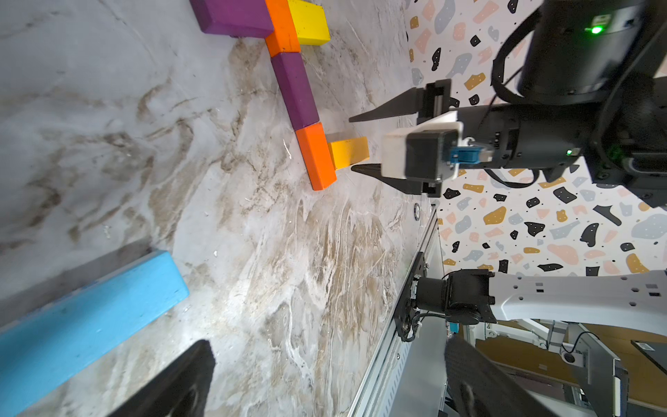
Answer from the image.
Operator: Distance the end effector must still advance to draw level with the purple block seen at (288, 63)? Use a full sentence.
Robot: The gripper's remaining advance to be level with the purple block seen at (288, 63) is 0.183 metres.
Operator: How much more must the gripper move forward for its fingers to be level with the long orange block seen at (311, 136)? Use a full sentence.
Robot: Only counting the approach direction, the long orange block seen at (311, 136) is forward of the fingertip plane by 0.178 metres.
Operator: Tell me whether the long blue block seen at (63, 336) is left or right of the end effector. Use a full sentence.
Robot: For alignment with the long blue block seen at (63, 336), the direction of travel is left.
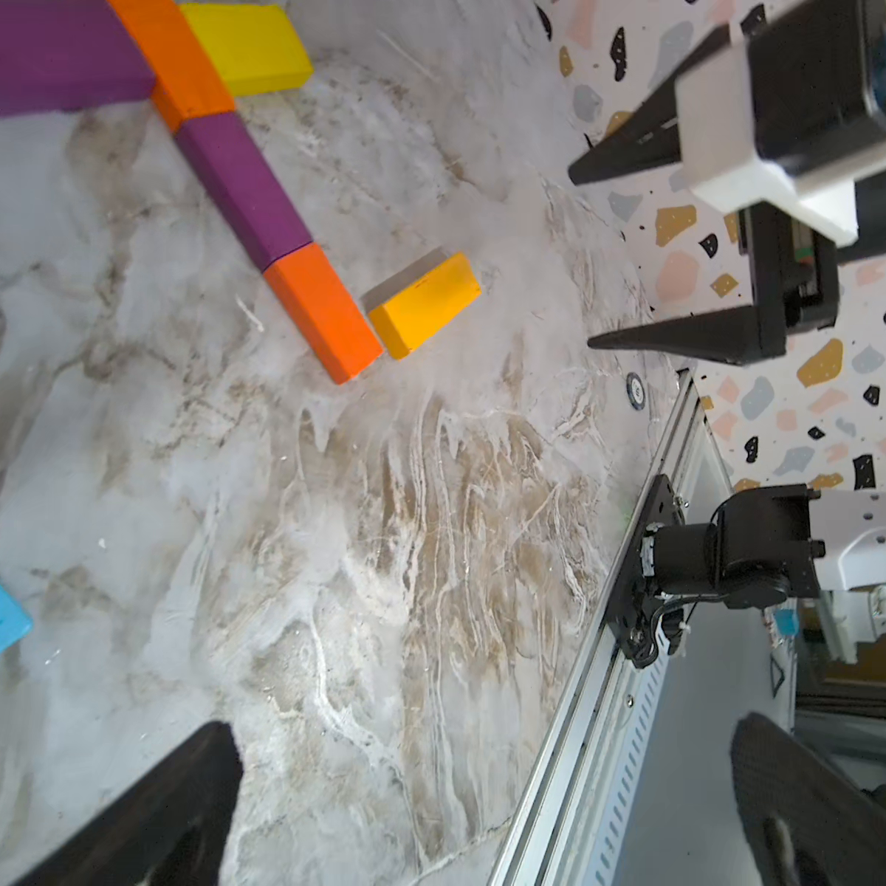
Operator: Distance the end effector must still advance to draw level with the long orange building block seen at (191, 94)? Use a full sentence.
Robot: The gripper's remaining advance to be level with the long orange building block seen at (191, 94) is 0.194 metres.
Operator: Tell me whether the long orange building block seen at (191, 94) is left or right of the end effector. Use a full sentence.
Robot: For alignment with the long orange building block seen at (191, 94), the direction of travel is left.
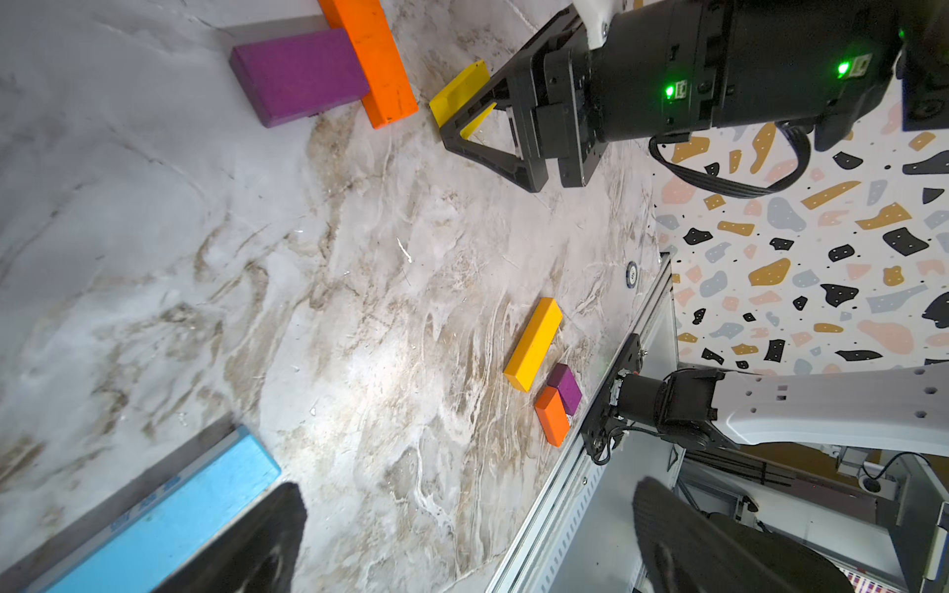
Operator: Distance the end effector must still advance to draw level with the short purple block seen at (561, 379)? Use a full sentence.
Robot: The gripper's remaining advance to be level with the short purple block seen at (561, 379) is 0.232 metres.
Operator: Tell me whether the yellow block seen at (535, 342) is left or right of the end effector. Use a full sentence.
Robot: For alignment with the yellow block seen at (535, 342), the direction of travel is right.
